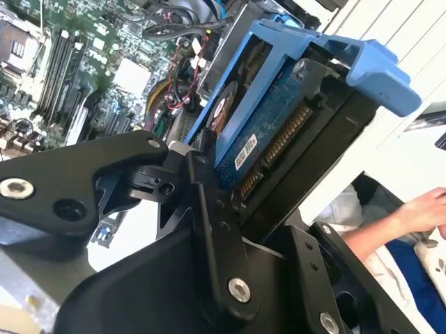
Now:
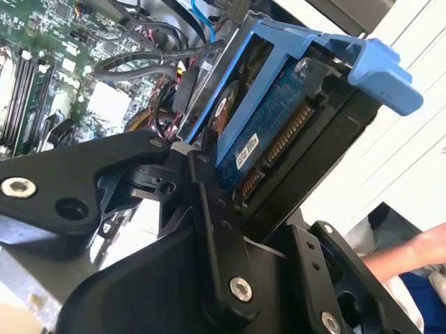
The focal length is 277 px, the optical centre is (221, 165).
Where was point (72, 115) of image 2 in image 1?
[100, 87]
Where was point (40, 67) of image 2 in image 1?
[76, 44]
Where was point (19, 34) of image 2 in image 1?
[58, 17]
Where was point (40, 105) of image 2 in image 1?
[73, 79]
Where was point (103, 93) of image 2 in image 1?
[127, 68]
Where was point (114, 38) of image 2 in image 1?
[138, 20]
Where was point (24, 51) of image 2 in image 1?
[64, 31]
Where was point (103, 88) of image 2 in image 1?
[127, 63]
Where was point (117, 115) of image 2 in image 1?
[138, 87]
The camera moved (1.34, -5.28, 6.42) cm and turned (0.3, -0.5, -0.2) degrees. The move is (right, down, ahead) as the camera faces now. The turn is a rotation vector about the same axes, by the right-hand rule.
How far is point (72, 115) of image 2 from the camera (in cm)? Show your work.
Match in image 1: (100, 87)
Lens distortion: small
Corrected for the turn = (100, 87) rotated by (-0.3, 0.5, 0.2) degrees = (103, 88)
Shift in x = 103 − 72 = 31 px
Pixels from centre = 103 − 221 = -118 px
Depth = (focal length × move right − pixels from centre × move ahead) ÷ shift = (277 × 1.34 − (-118) × 6.42) ÷ 31 = (371.18 − (-757.56)) ÷ 31 = 1128.74 ÷ 31 = 36.4 cm
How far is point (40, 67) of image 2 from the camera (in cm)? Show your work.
Match in image 1: (76, 44)
Lens distortion: small
Corrected for the turn = (76, 44) rotated by (-0.3, 0.5, 0.2) degrees = (80, 46)
Shift in x = 80 − 40 = 40 px
Pixels from centre = 80 − 221 = -141 px
Depth = (focal length × move right − pixels from centre × move ahead) ÷ shift = (277 × 1.34 − (-141) × 6.42) ÷ 40 = (371.18 − (-905.22)) ÷ 40 = 1276.4 ÷ 40 = 31.9 cm
